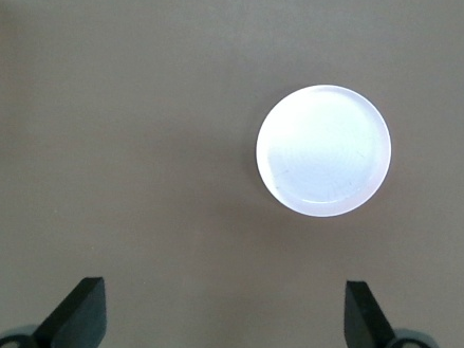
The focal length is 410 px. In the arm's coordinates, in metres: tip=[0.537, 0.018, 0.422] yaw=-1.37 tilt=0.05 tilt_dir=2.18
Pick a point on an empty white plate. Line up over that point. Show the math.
Empty white plate: at (322, 150)
Going straight down, the gripper lands at: (260, 144)
Error right in the picture ≈ 0.088 m
Error up in the picture ≈ -0.011 m
Picture right, in the arm's axes = (cos(yaw), sin(yaw)) = (cos(-1.37), sin(-1.37)) = (0.199, -0.980)
Picture up, in the arm's axes = (-sin(yaw), cos(yaw)) = (0.980, 0.199)
Move = error right * picture right + error up * picture up = 0.088 * (0.199, -0.980) + (-0.011) * (0.980, 0.199) = (0.007, -0.088) m
Goal = tip + move = (0.537, 0.018) + (0.007, -0.088) = (0.544, -0.070) m
Distance to move = sqrt(0.007^2 + (-0.088)^2) = 0.088 m
Already lined up (within 0.02 m)? 0.088 >= 0.02, so no
